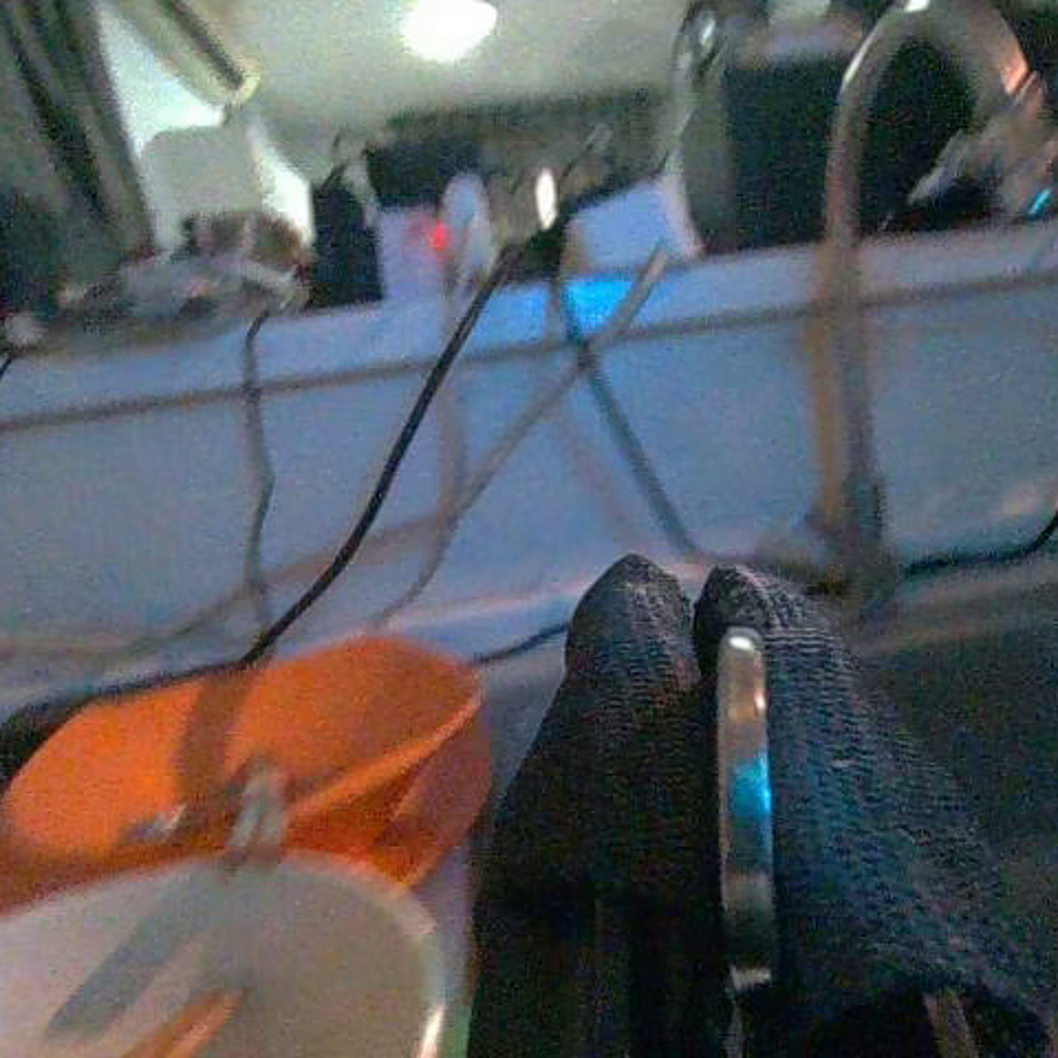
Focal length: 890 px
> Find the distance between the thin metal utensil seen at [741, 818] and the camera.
Around 6.0 cm.
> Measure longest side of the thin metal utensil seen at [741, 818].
It comes to about 2.7 cm.
